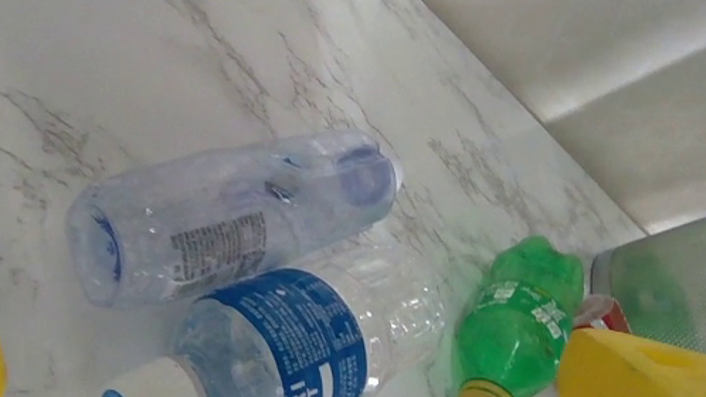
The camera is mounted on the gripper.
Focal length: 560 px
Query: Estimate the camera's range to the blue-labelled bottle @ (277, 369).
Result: 18.0 cm
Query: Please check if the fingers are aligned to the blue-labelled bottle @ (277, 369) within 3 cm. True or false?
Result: False
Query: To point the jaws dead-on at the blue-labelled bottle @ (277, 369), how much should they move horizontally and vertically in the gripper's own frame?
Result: 0.1 cm left; 6.9 cm down
